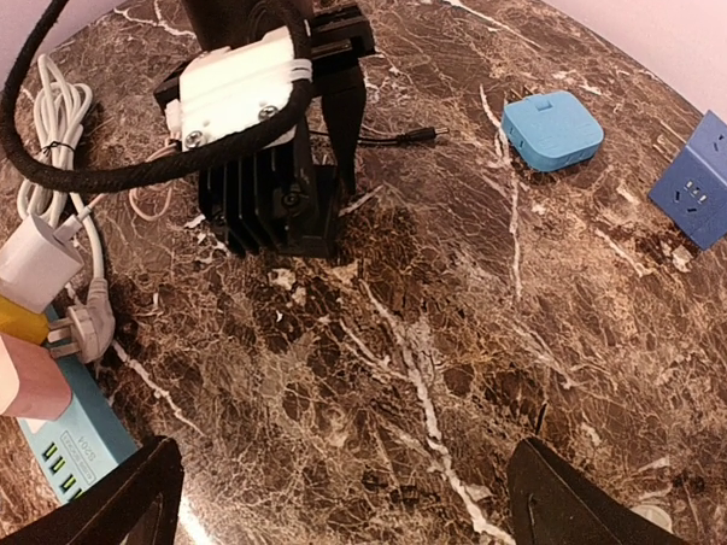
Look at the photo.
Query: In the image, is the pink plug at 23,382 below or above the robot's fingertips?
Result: Above.
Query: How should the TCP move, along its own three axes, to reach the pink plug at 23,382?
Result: Left by 151 mm, down by 29 mm, forward by 44 mm.
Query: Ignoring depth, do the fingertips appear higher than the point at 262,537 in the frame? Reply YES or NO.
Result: YES.
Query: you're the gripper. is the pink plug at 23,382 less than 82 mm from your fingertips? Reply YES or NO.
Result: NO.
